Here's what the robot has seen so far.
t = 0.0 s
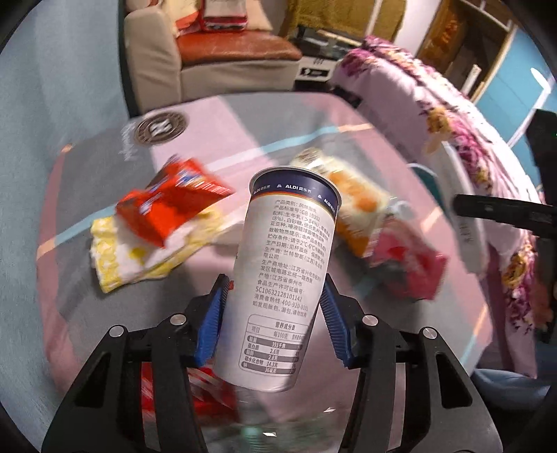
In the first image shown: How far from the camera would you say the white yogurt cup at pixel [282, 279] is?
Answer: Depth: 0.089 m.
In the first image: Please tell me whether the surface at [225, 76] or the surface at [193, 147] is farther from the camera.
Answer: The surface at [225, 76], by depth.
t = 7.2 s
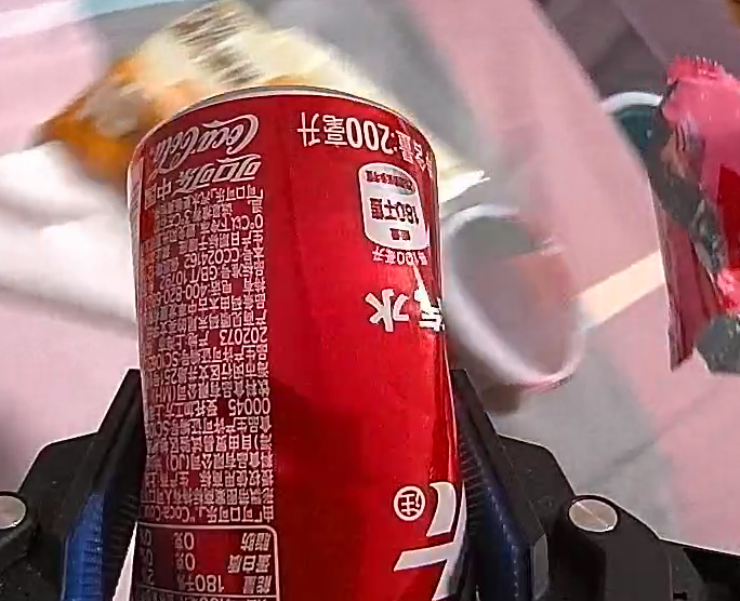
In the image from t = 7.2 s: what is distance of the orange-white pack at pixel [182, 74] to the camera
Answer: It's roughly 0.220 m from the lens.
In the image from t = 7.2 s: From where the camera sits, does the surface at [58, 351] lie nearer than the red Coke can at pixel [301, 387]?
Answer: No
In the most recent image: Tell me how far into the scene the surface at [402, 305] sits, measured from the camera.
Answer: 0.090 m.
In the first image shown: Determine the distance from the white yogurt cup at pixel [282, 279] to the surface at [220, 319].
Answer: Straight line: 0.036 m.
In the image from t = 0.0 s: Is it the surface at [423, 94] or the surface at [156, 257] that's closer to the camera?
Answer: That would be the surface at [156, 257].
